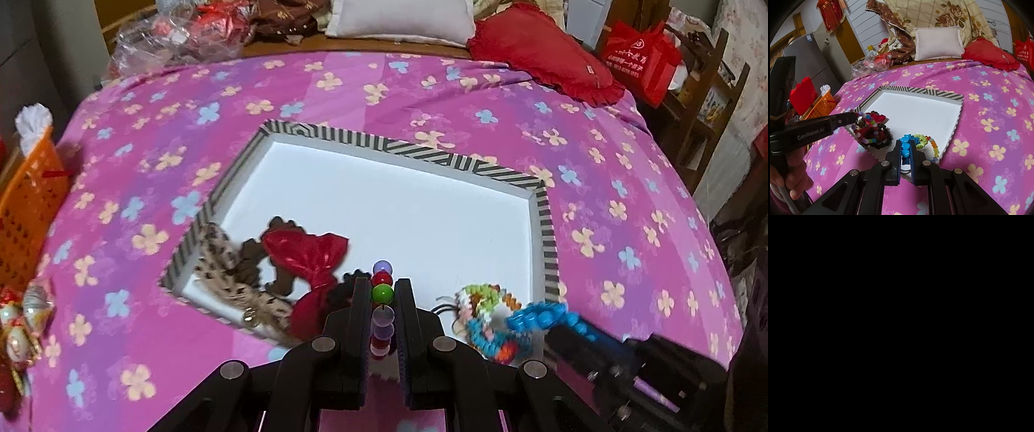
Query: What's the distance to the spot at 912,86 from the camera position, in mm?
Result: It's 379 mm away.
Query: Check if the spot at 882,147 is closer to camera than the spot at 845,110. (Y/N)
Result: Y
Query: Now determine: the spot at 873,69 or the spot at 965,131, which is farther from the camera?
Result: The spot at 873,69.
